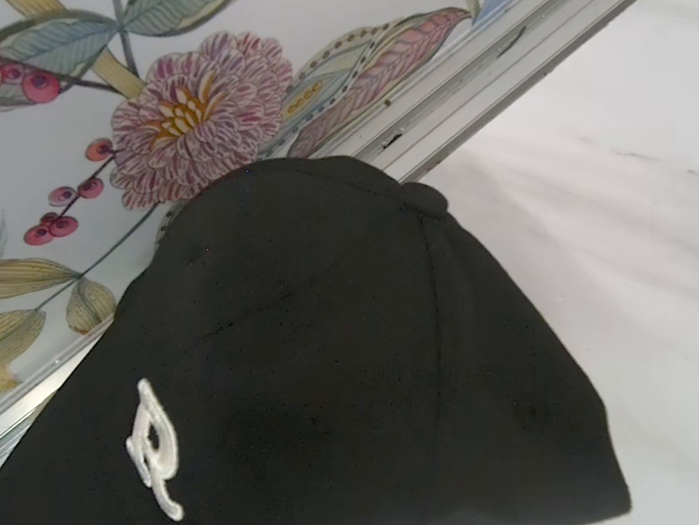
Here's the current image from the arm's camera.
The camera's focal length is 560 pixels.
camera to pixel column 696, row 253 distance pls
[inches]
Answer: 8.9 in.
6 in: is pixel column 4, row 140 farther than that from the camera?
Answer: Yes.
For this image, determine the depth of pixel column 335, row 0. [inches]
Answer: 9.3 in.
